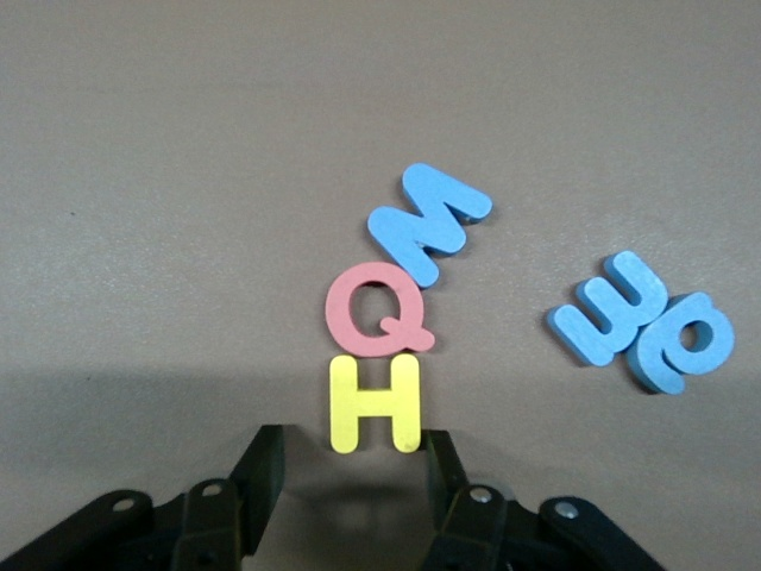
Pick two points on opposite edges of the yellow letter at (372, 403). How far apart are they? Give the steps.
Actual size ≈ 2.9 cm
Opposite edges: (331, 404), (419, 403)
Size in pixels = √((419 − 331)² + (404 − 403)²) = 88 px
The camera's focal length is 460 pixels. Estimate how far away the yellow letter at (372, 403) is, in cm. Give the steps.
Distance = focal length × actual size ÷ size in pixels = 460 × 2.9 ÷ 88 = 15.2 cm
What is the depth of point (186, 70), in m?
0.171
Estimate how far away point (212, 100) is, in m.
0.170
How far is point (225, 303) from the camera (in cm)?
16.2
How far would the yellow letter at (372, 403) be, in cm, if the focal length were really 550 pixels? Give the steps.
Distance = focal length × actual size ÷ size in pixels = 550 × 2.9 ÷ 88 = 18.1 cm
